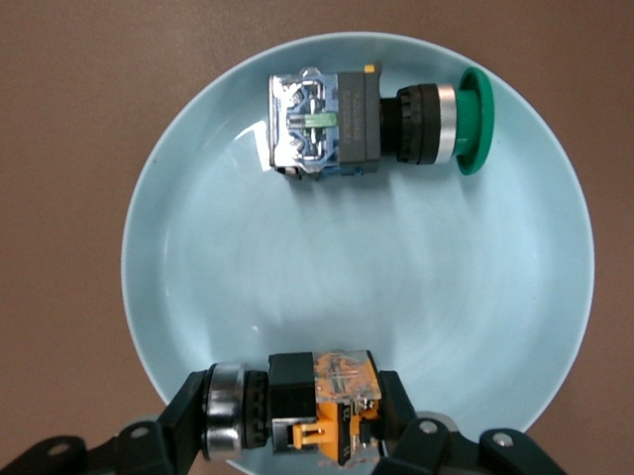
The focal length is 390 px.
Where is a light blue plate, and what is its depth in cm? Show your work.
Pixel: (396, 278)
Endpoints: (132, 200), (593, 256)
Apparent size = sqrt((593 - 132)^2 + (256 - 200)^2) = 464 px
True size ≈ 18.0 cm
Distance = focal length * true size / apparent size = 390 * 18.0 / 464 = 15.1 cm
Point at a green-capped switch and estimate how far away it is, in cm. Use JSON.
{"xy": [368, 119], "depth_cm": 13.5}
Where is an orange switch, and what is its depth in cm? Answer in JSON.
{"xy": [342, 381], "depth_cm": 13.2}
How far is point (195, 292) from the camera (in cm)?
16.8
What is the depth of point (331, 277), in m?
0.167
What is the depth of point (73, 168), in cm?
16.9
